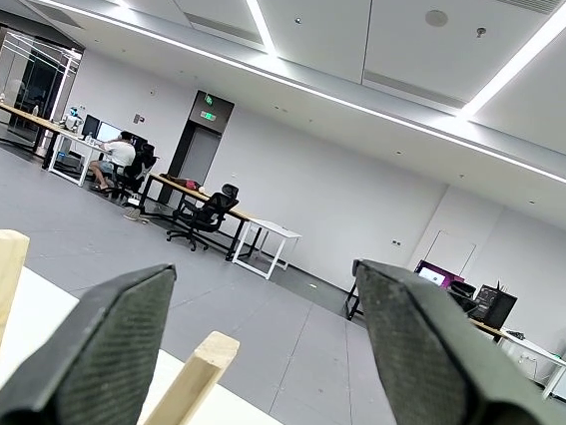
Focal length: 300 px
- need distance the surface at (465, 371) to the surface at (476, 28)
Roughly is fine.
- 108 inches.
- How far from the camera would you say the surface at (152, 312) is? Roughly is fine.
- 3 inches.
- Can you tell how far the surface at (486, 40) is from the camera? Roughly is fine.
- 87 inches.
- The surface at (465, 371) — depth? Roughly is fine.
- 2 inches.
